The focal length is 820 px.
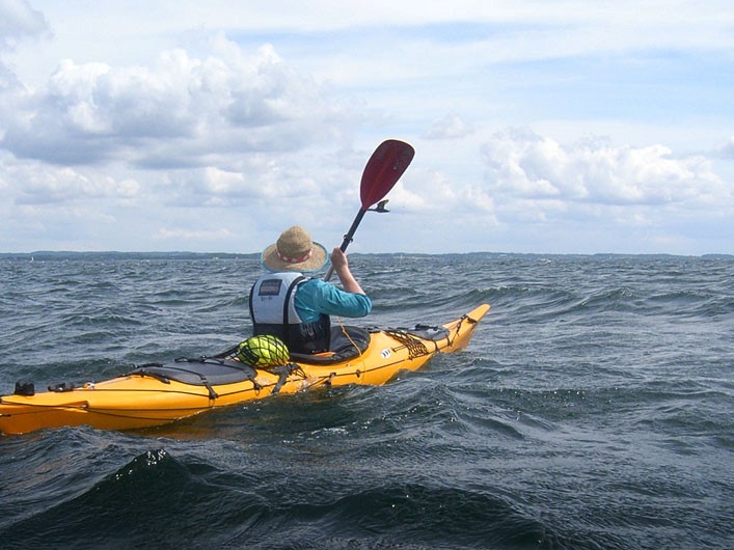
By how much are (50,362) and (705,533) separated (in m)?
8.34

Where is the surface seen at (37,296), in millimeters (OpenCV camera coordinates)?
(-8870, 617, 22881)

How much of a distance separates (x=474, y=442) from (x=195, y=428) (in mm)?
2310

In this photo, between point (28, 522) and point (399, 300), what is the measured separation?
16.6 meters

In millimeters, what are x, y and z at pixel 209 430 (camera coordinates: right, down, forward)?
(-1278, 1270, 6716)

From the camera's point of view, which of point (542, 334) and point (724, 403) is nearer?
point (724, 403)

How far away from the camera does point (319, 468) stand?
5598mm

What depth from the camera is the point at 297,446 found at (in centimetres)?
622

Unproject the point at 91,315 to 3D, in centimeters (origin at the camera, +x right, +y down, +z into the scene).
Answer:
(-517, 80, 1586)

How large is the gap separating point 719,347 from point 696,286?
11.8m

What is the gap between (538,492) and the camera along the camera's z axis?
4.95 metres

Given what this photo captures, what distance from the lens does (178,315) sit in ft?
54.3

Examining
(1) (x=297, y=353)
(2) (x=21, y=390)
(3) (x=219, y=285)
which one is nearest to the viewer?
(2) (x=21, y=390)

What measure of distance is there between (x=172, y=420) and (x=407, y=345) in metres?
3.48

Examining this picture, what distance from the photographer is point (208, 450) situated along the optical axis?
19.7ft

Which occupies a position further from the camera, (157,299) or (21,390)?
(157,299)

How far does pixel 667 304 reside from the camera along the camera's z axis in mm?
17074

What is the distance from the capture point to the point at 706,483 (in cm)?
514

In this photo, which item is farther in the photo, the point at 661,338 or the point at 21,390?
the point at 661,338

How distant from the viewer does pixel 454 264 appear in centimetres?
6796

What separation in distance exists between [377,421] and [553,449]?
163 cm

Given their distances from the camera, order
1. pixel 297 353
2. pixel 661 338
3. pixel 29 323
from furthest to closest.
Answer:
1. pixel 29 323
2. pixel 661 338
3. pixel 297 353

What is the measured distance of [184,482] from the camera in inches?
204
